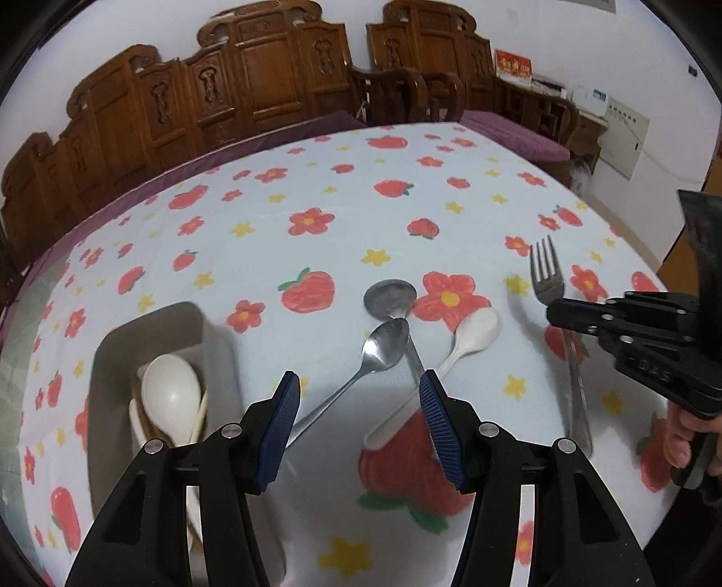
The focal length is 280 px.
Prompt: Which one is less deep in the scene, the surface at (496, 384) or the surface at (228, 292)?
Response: The surface at (496, 384).

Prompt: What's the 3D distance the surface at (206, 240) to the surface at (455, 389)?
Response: Approximately 12.7 inches.

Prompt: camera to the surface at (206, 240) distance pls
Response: Approximately 12.1 inches.

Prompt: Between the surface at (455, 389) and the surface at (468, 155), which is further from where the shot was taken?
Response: The surface at (468, 155).

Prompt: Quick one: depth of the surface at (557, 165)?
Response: Approximately 31.7 inches.

